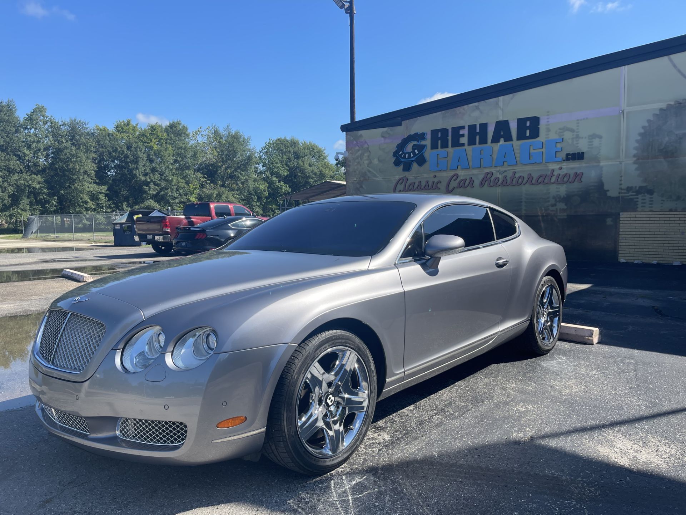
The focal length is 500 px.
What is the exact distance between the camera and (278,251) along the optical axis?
3578mm

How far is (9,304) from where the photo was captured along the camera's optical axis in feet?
24.2

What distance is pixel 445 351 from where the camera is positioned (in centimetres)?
347

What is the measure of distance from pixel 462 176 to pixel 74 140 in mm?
51586

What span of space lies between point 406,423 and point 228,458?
1.37 metres

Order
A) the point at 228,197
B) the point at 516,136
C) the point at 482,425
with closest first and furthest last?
the point at 482,425 → the point at 516,136 → the point at 228,197

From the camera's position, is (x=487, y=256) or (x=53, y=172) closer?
(x=487, y=256)

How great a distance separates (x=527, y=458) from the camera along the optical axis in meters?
2.84

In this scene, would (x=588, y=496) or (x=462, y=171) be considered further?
(x=462, y=171)

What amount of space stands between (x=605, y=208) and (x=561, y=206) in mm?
1075

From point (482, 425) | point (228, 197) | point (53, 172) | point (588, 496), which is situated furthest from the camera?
point (228, 197)

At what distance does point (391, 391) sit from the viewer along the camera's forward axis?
3.11m

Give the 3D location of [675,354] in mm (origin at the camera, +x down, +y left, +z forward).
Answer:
(934, -3184, 4809)

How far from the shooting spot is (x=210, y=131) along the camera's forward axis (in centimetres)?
7344

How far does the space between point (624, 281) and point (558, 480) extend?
26.7 ft

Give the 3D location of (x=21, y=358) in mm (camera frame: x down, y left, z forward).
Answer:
(965, 3078, 4797)

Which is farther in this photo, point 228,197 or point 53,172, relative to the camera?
point 228,197

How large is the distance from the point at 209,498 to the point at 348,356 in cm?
99

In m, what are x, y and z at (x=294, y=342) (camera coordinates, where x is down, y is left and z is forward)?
(0.42, 0.24, 2.46)

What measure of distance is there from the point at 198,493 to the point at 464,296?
214cm

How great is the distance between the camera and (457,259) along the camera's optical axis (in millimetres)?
3658

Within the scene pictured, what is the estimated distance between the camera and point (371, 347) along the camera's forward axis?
2.98m

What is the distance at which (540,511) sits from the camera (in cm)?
232
